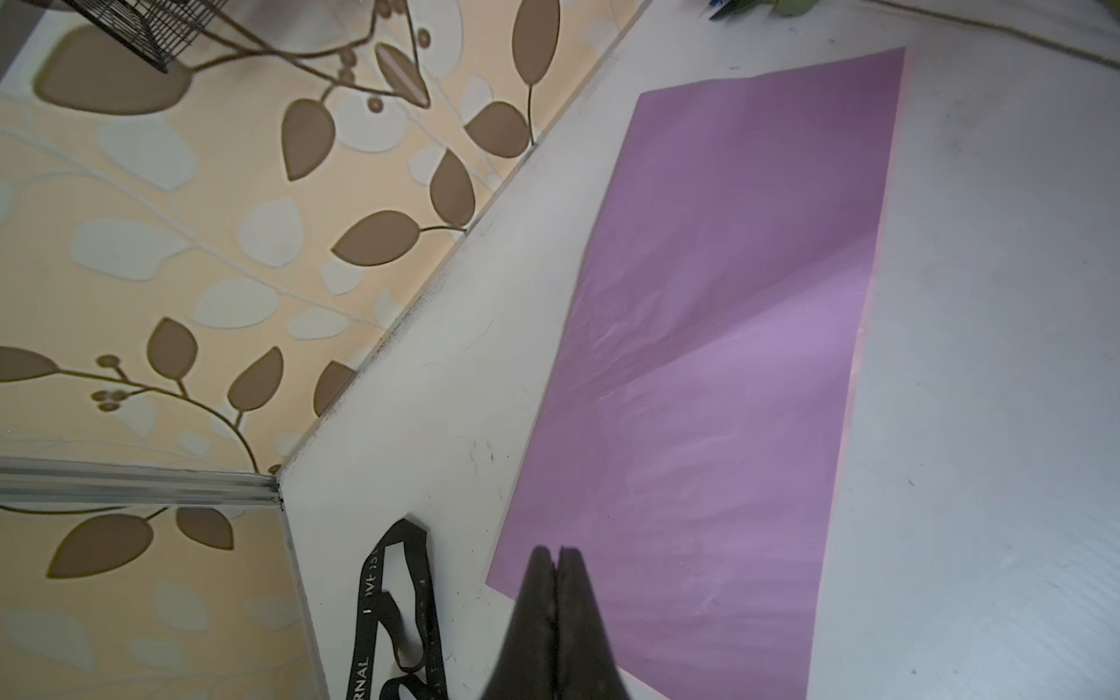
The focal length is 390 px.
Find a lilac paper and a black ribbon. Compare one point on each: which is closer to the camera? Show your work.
Lilac paper: at (678, 472), depth ~ 34.1 cm
Black ribbon: at (379, 611), depth ~ 44.4 cm
Comparison: 34.1 < 44.4
Answer: lilac paper
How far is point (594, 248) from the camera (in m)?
0.458
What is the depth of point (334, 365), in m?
0.612
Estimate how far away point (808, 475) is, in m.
0.297
